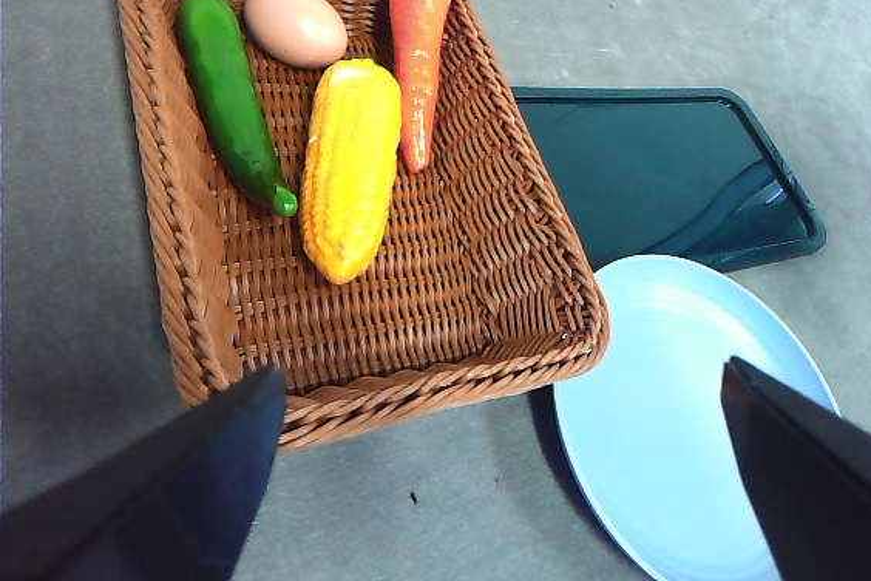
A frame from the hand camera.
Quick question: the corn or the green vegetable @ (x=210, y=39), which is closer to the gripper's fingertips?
corn
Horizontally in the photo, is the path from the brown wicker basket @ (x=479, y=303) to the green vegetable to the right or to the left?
left
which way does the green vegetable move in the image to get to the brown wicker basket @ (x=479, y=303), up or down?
down
